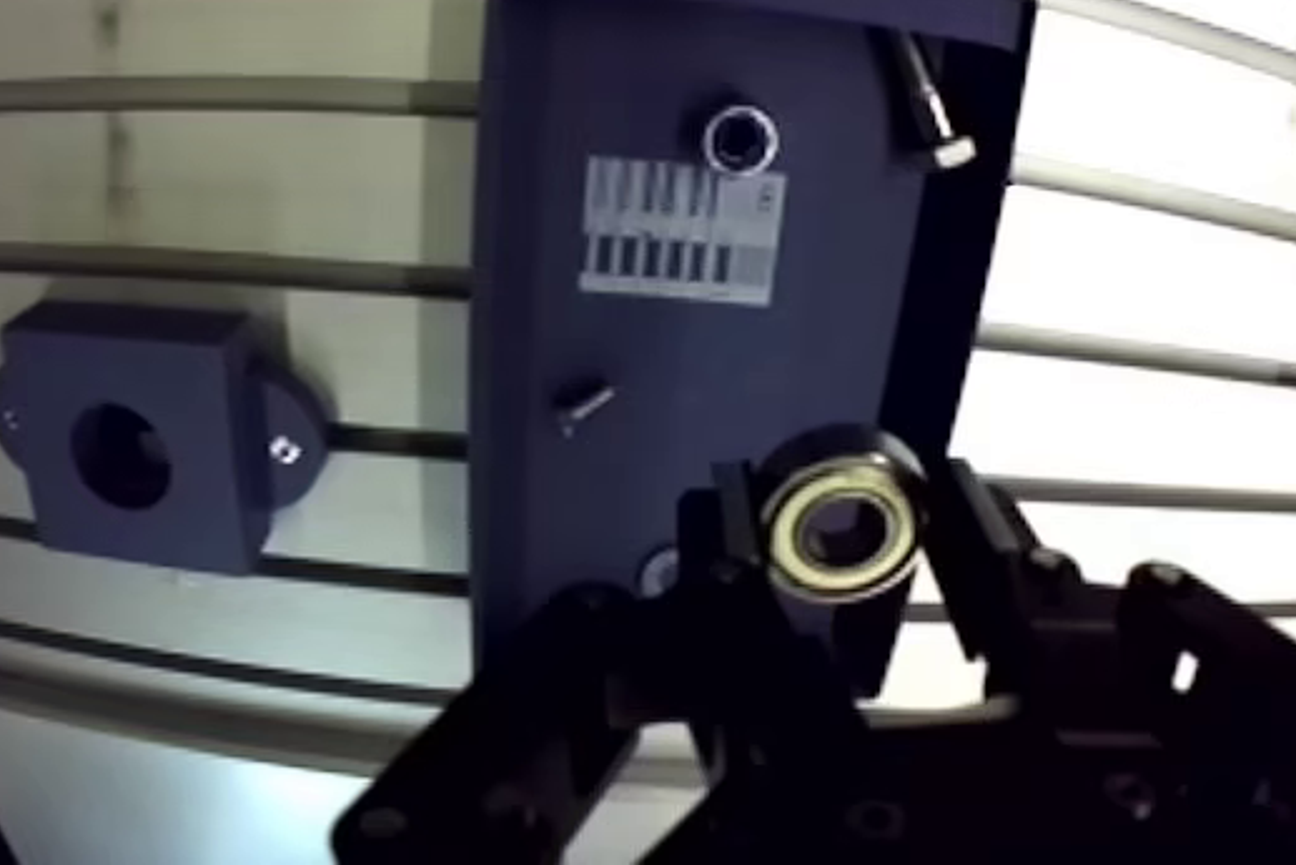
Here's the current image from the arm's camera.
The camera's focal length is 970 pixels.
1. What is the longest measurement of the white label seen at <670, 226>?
approximately 0.05 meters
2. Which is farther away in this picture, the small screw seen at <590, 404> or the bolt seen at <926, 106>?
the small screw
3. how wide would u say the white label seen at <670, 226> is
approximately 0.04 meters
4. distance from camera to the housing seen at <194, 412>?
approximately 0.24 meters
